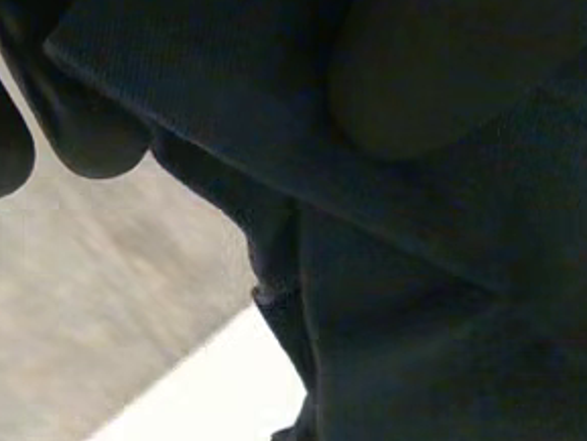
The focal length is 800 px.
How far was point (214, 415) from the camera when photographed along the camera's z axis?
1.818 ft

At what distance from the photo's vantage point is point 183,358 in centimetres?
67.0

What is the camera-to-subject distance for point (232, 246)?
690 millimetres

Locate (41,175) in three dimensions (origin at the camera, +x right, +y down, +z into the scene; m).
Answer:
(-0.199, -0.035, 0.611)

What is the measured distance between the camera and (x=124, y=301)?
2.122 feet

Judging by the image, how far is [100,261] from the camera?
2.087ft

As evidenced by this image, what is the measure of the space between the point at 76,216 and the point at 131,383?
0.476 feet

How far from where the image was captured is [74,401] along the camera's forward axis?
63.1cm

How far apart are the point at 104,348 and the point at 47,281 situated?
73mm

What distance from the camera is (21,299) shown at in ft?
1.994

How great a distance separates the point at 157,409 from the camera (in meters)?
0.614

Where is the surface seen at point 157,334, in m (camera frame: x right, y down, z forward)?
(-0.114, 0.095, 0.661)

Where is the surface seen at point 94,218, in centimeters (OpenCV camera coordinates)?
(-16.1, -0.2, 63.3)

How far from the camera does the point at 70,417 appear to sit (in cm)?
62.9
